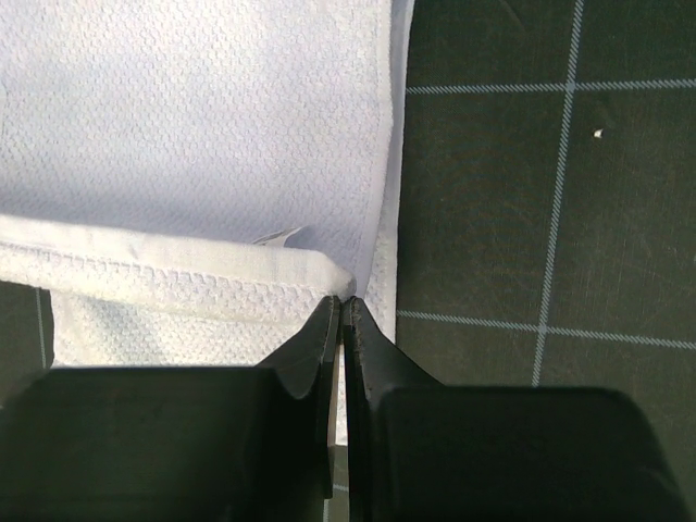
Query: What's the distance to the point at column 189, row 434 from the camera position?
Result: It's about 3.1 centimetres away.
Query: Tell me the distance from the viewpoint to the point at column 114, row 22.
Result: It's about 22.5 centimetres away.
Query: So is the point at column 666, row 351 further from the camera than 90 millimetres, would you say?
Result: yes
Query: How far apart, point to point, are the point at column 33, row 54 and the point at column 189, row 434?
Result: 29.7 centimetres
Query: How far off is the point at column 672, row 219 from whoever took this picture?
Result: It's roughly 17.8 centimetres from the lens.
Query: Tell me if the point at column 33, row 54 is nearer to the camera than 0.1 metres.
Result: no
